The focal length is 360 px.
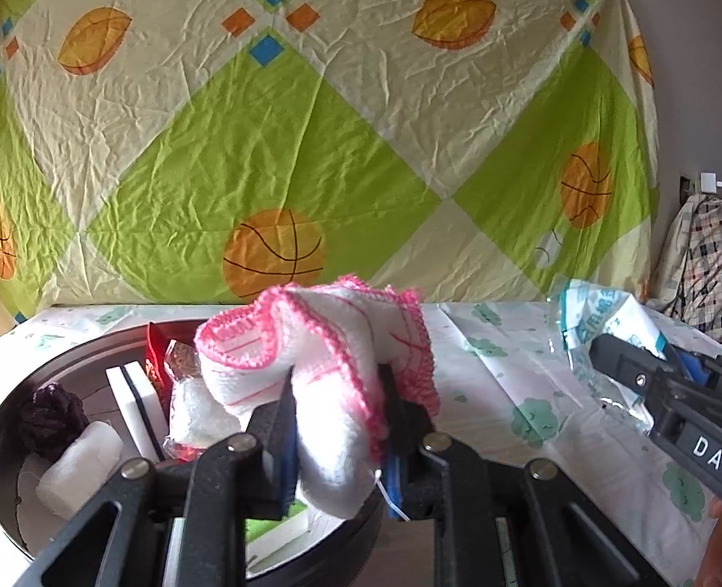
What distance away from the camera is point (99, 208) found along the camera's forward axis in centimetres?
41.0

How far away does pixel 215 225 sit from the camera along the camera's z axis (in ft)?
1.483

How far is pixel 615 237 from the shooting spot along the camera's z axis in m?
0.561

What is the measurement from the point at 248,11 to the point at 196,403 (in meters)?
0.494

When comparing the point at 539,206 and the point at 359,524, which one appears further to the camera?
the point at 539,206

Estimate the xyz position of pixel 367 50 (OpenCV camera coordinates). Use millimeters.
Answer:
(14, -334, 402)

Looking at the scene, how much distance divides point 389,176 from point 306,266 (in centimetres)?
17.4

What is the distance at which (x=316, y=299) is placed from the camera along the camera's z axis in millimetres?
108

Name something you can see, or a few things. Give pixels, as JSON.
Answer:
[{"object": "round dark tin", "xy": [4, 446]}]

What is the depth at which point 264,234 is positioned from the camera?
0.468 meters

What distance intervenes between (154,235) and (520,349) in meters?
0.524

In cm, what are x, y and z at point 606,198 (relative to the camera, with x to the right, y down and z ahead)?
(47.1, -17.7, 53.4)

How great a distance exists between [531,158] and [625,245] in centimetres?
28.2

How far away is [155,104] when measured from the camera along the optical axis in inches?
14.88

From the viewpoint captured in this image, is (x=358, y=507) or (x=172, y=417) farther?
(x=172, y=417)

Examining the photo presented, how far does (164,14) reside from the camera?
1.085ft

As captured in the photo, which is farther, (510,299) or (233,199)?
(510,299)

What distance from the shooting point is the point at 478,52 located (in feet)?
1.375
